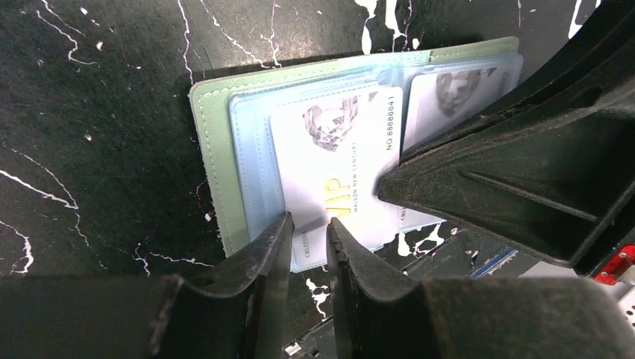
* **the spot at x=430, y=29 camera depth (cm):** 14.6
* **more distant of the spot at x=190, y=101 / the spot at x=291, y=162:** spot at x=291, y=162
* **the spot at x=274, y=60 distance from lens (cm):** 12.1
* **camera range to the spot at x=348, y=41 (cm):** 13.1
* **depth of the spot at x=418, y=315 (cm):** 3.6
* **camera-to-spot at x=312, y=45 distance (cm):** 12.5
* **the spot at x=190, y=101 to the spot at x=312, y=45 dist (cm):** 5.1
